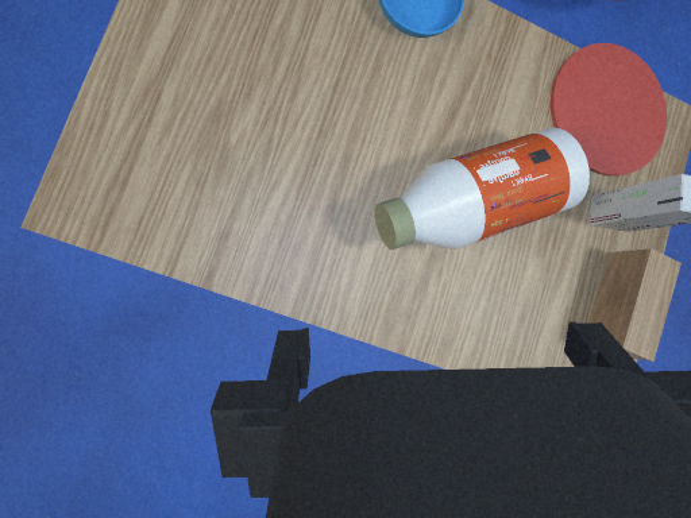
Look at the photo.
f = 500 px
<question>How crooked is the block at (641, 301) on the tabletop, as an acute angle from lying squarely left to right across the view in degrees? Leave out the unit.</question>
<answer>69</answer>
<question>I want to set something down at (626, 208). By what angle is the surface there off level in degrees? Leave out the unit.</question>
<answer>90</answer>
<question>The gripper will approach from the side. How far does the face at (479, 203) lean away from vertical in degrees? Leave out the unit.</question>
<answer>80</answer>
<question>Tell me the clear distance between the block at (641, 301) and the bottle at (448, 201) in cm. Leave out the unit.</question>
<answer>6.2</answer>
